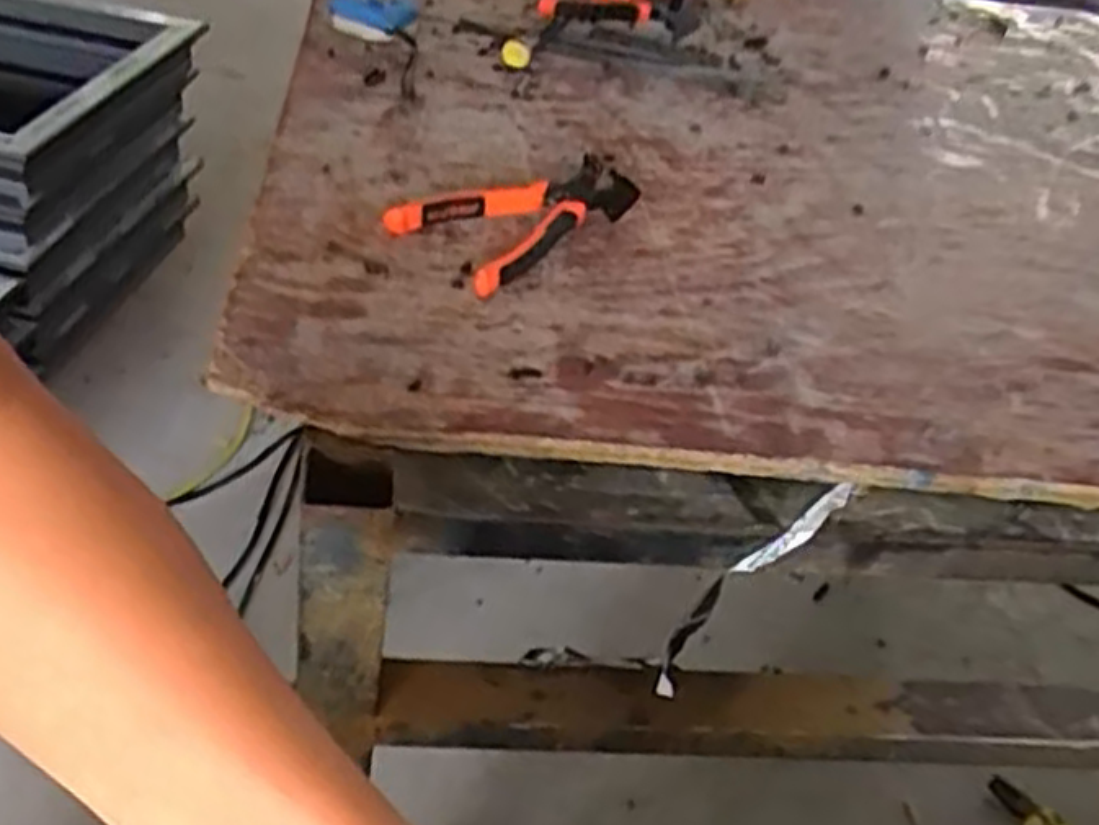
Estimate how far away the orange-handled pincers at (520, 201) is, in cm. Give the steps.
Edge pixels: (390, 235), (626, 176)
Physical size ≈ 16.3 cm
Size in pixels = √((626 - 390)² + (235 - 176)²) = 243 px
Focal length ≈ 1080 px
Distance = focal length · physical size / size in pixels = 1080 · 16.3 / 243 = 72.4 cm
